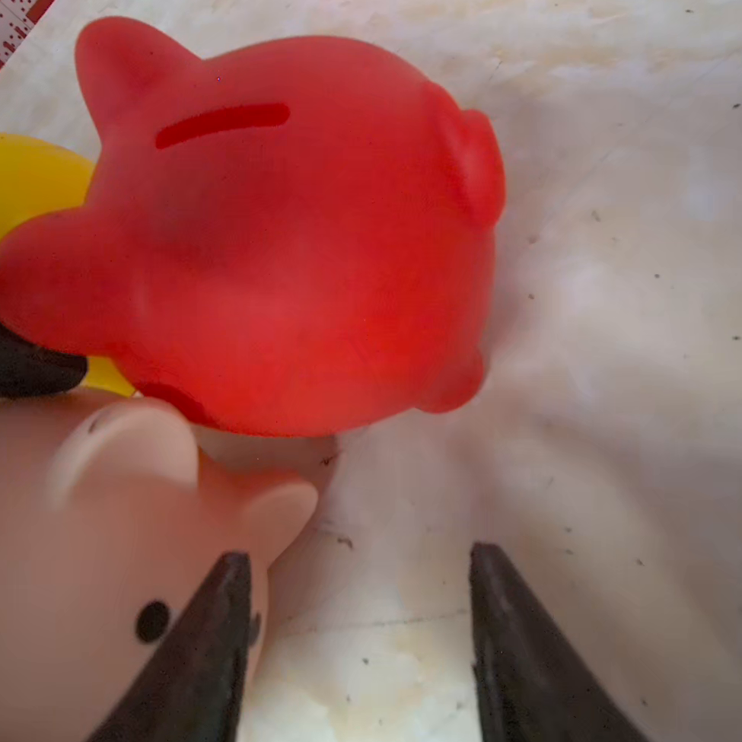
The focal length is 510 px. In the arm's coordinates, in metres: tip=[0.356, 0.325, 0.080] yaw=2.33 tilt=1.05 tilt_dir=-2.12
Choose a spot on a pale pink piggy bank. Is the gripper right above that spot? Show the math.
Pale pink piggy bank: pixel (10, 565)
Going straight down, the gripper lands at: (450, 605)
Error right in the picture ~ -0.062 m
Error up in the picture ~ 0.004 m
Picture right, in the arm's axes = (cos(yaw), sin(yaw)) = (cos(2.33), sin(2.33)) = (-0.688, 0.725)
Picture up, in the arm's axes = (-sin(yaw), cos(yaw)) = (-0.725, -0.688)
Move = error right * picture right + error up * picture up = -0.062 * (-0.688, 0.725) + 0.004 * (-0.725, -0.688) = (0.040, -0.048) m
Target = tip + move = (0.356, 0.325) + (0.040, -0.048) = (0.396, 0.277) m
Length of the move = sqrt(0.040**2 + (-0.048)**2) = 0.062 m
Lined up (within 0.02 m)? 0.062 >= 0.02, so no
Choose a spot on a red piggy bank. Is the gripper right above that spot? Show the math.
Red piggy bank: pixel (269, 261)
Going straight down, the gripper lands at: (450, 605)
Error right in the picture ~ -0.006 m
Error up in the picture ~ 0.054 m
Picture right, in the arm's axes = (cos(yaw), sin(yaw)) = (cos(2.33), sin(2.33)) = (-0.688, 0.725)
Picture up, in the arm's axes = (-sin(yaw), cos(yaw)) = (-0.725, -0.688)
Move = error right * picture right + error up * picture up = -0.006 * (-0.688, 0.725) + 0.054 * (-0.725, -0.688) = (-0.035, -0.042) m
Target = tip + move = (0.356, 0.325) + (-0.035, -0.042) = (0.321, 0.283) m
Length of the move = sqrt((-0.035)**2 + (-0.042)**2) = 0.055 m
Lined up (within 0.02 m)? 0.055 >= 0.02, so no
